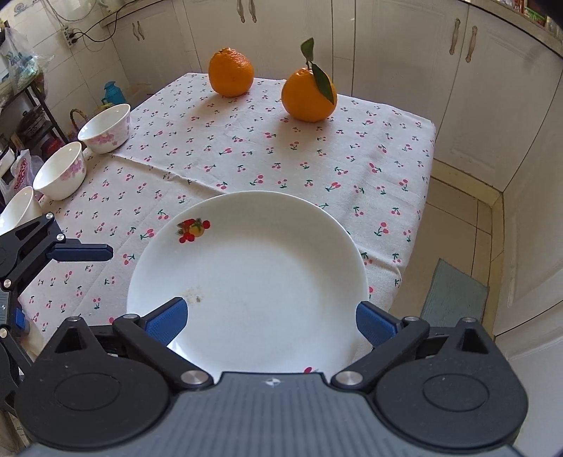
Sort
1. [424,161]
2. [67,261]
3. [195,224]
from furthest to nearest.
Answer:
1. [424,161]
2. [195,224]
3. [67,261]

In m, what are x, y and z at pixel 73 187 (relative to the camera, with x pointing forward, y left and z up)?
(0.320, 0.315, 0.085)

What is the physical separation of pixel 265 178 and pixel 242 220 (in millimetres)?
85

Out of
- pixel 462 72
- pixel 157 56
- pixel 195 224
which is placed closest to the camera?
pixel 195 224

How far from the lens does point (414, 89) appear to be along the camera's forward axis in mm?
732

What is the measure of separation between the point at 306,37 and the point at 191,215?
96.9 centimetres

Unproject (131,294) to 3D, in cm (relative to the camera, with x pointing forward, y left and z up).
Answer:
(18.4, 11.1, -4.2)

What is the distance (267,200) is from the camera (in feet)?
0.743

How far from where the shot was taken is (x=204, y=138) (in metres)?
0.355

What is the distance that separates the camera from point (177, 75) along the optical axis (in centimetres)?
128.6

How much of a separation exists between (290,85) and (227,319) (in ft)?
0.987

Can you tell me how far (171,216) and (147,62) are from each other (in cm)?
167.2

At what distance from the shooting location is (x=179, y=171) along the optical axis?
0.321 metres

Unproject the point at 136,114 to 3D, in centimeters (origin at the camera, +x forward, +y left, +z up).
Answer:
(44.1, 27.9, 26.0)

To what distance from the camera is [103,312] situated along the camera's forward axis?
0.731ft

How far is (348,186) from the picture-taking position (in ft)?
0.906

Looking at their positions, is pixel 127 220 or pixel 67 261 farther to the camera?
pixel 127 220

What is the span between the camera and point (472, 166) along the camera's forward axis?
2.649 feet

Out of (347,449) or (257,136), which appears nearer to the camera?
(347,449)

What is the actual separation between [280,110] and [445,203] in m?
0.871

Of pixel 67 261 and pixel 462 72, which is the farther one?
pixel 462 72

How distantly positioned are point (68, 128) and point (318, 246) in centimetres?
195.5

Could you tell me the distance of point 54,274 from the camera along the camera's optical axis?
25.4 cm
